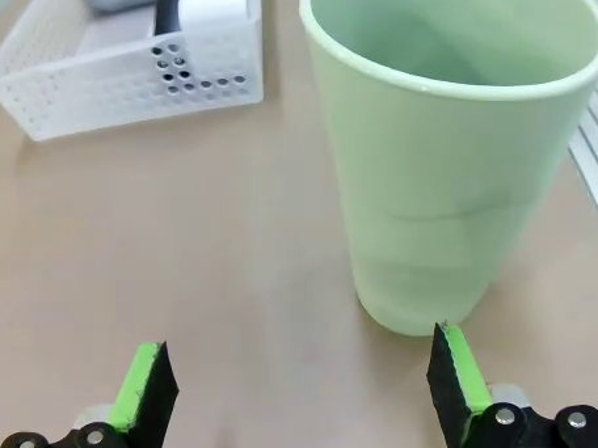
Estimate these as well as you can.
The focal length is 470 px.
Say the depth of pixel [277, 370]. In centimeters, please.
Estimated at 22.3 cm.

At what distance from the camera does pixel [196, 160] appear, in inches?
Looks like 12.2 in.

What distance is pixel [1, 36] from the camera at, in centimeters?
49.2 cm.

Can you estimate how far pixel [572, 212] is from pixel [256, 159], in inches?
My estimate is 7.9 in.

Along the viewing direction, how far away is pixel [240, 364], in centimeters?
About 22.7 cm.

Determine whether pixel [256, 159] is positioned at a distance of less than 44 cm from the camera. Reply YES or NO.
YES.

